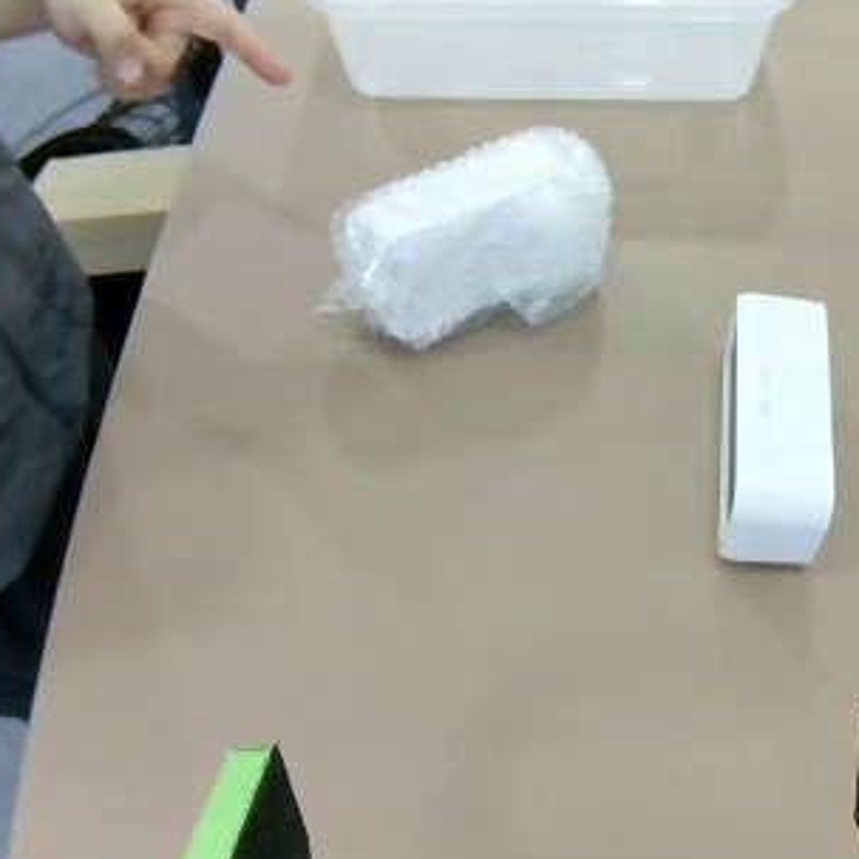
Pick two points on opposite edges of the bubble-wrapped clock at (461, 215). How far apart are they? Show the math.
Real size ≈ 9.1 cm
Opposite edges: (444, 162), (494, 312)
Apparent size = sqrt((494 - 444)^2 + (312 - 162)^2) = 158 px
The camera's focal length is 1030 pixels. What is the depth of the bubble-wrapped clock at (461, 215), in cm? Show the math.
Distance from the camera = focal length * real size / apparent size = 1030 * 9.1 / 158 = 59.3 cm
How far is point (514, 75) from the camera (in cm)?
68.1
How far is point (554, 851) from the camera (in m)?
0.456
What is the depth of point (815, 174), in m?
0.675
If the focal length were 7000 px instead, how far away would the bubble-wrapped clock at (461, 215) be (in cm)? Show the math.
Distance from the camera = focal length * real size / apparent size = 7000 * 9.1 / 158 = 403.2 cm
